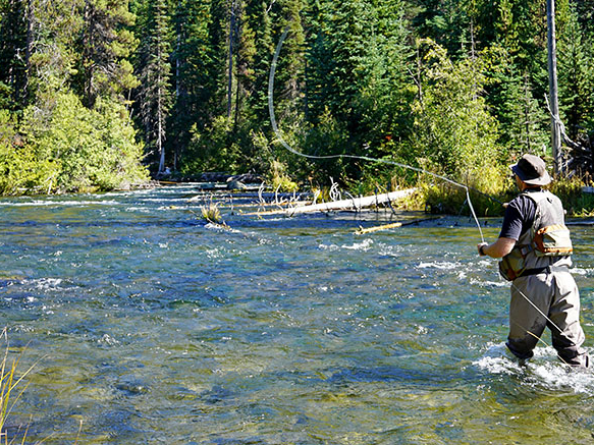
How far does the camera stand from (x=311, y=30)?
2061 inches

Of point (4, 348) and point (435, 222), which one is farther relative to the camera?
point (435, 222)

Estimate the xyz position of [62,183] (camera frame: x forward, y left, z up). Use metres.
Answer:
(39.89, 12.54, 2.15)

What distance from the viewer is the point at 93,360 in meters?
7.60

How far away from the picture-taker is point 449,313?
9426mm

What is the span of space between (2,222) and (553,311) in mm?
19902

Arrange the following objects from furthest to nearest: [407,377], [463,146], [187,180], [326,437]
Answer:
1. [187,180]
2. [463,146]
3. [407,377]
4. [326,437]

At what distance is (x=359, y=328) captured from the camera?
28.8 ft

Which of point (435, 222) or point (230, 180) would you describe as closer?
point (435, 222)

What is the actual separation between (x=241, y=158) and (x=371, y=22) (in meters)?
16.4

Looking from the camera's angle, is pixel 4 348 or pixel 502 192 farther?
pixel 502 192

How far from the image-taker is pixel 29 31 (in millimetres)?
40271

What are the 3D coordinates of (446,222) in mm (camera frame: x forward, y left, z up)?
(20676, -4265, 19)

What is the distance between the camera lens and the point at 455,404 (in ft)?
19.9

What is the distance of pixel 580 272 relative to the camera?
11820 mm

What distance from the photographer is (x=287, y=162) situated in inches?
1484

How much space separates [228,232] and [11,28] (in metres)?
36.0

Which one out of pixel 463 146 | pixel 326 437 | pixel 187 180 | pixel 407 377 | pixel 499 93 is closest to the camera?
pixel 326 437

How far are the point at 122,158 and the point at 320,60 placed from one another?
41.7 ft

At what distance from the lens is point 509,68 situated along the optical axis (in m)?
35.1

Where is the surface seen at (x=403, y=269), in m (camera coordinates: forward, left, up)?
(12.78, -1.87, -0.80)

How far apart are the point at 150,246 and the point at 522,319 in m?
11.6

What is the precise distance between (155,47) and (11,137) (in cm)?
2703
